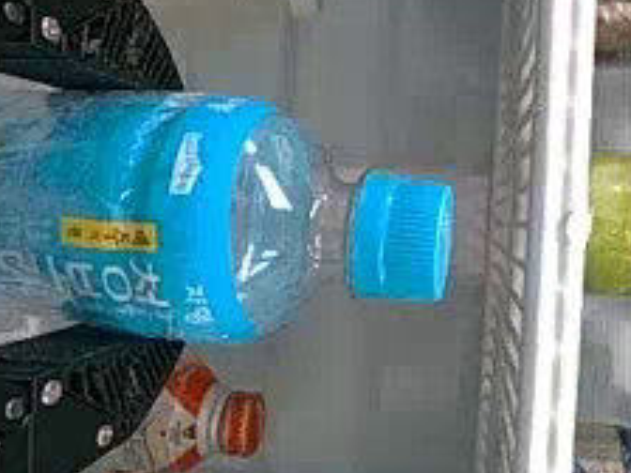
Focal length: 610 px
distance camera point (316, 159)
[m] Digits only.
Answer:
0.166
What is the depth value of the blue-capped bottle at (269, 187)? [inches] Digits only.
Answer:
5.9
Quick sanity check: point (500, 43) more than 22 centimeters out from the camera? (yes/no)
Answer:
Yes
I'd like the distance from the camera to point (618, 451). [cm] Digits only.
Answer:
32.9
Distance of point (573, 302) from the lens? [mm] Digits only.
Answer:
161
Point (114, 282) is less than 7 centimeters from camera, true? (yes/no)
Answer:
No
